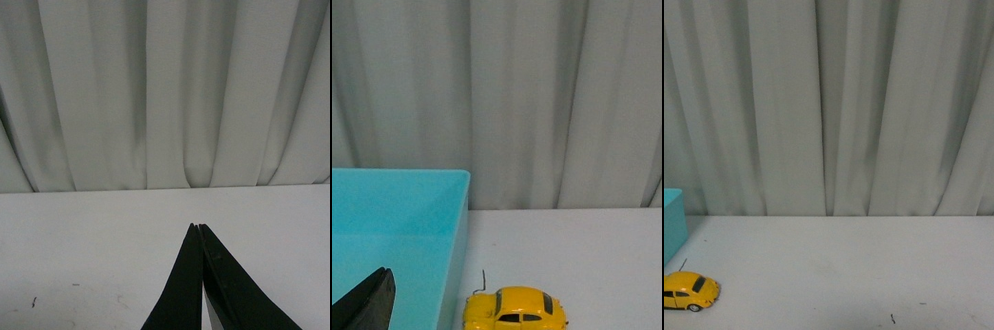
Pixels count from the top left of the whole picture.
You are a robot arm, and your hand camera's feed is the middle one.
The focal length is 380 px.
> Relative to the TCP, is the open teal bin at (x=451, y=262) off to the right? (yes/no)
No.
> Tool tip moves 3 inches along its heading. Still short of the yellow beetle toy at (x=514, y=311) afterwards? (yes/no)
Yes.
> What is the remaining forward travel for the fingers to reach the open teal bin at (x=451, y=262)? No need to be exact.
In the gripper's forward direction, the gap from the tips to the open teal bin at (x=451, y=262) measures 18 centimetres.
